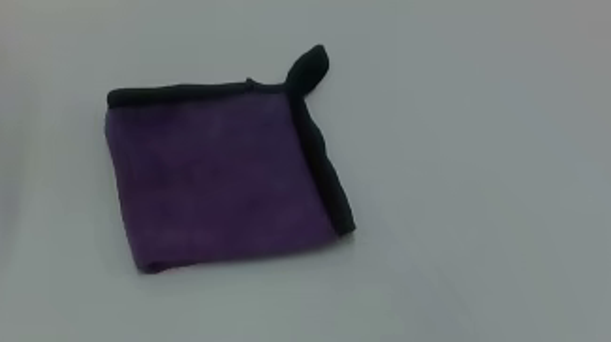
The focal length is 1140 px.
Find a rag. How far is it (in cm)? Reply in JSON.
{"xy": [217, 183], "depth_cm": 58.9}
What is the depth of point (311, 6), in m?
0.663
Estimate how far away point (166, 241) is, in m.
0.568
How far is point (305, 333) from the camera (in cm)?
54.8
